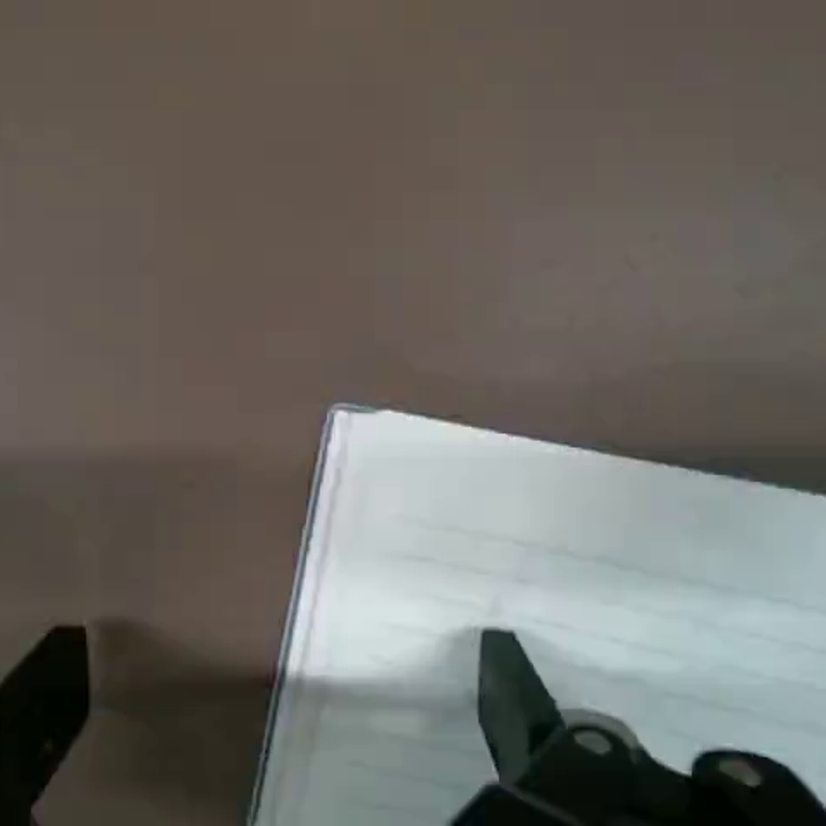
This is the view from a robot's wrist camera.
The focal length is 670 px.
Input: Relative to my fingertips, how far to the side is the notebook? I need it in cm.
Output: Right: 8.8 cm.
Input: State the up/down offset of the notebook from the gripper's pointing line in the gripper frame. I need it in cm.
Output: Up: 1.2 cm.
